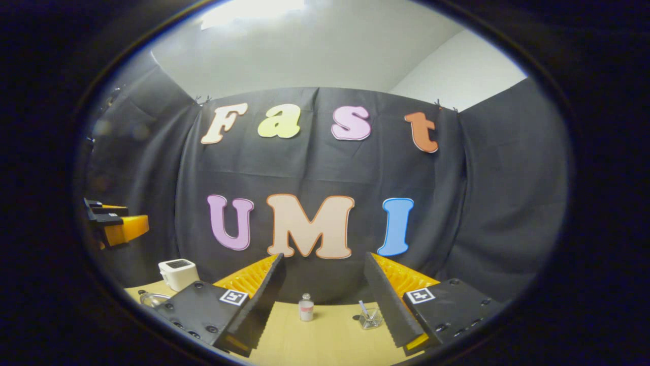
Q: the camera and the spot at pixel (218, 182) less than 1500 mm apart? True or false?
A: True
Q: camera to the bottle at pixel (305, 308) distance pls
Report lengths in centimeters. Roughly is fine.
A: 44
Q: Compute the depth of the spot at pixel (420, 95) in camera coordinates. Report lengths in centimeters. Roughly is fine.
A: 134
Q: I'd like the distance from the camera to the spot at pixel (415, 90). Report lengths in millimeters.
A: 1449
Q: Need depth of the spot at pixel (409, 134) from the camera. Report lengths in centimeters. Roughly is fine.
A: 77
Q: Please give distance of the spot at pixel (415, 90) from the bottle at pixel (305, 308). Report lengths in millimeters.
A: 2419
